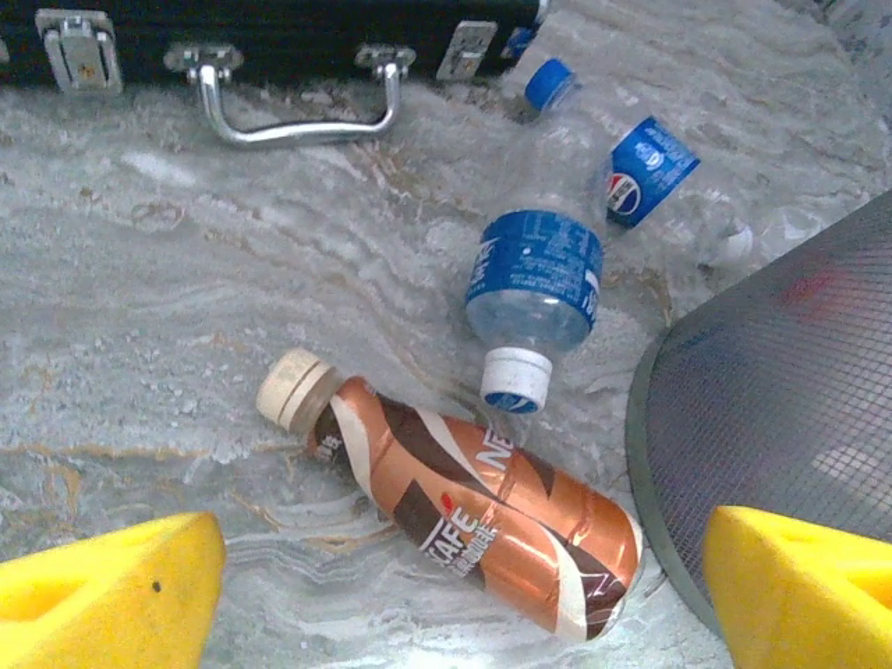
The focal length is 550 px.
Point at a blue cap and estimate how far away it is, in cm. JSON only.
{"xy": [549, 84], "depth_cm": 33.8}
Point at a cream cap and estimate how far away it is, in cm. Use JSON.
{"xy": [293, 390], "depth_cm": 21.7}
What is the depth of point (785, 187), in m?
0.450
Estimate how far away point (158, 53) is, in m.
0.248
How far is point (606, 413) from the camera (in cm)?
30.6
